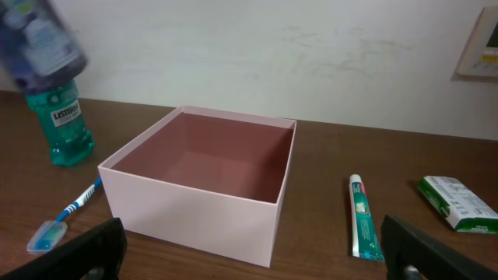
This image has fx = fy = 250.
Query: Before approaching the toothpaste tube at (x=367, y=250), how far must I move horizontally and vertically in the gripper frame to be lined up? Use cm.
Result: To center the toothpaste tube at (x=367, y=250) on the tool axis, the gripper moves 13.6 cm to the right and 16.1 cm down.
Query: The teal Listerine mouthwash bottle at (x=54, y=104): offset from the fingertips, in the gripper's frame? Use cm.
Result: The gripper should go 28.7 cm to the left, 3.6 cm down and 28.5 cm forward.
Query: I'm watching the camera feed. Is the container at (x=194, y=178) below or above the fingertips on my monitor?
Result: In the 2D image, the container at (x=194, y=178) is above the fingertips.
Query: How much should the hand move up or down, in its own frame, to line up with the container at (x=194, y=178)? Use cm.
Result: The gripper's vertical error to the container at (x=194, y=178), expressed in its own frame, is 15.2 cm down.
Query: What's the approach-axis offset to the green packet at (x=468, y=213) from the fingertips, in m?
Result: About 0.178 m, forward only.
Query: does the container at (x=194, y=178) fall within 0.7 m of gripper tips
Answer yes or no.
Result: yes
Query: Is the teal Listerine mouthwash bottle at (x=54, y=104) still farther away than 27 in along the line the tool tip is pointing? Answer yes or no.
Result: no
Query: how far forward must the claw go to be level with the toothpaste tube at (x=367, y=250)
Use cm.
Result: That'd be 13.5 cm.
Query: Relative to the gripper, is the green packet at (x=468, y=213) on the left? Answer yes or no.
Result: no
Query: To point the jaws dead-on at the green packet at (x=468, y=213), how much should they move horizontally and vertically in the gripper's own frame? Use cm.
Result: To center the green packet at (x=468, y=213) on the tool axis, the gripper moves 27.8 cm to the right and 14.5 cm down.
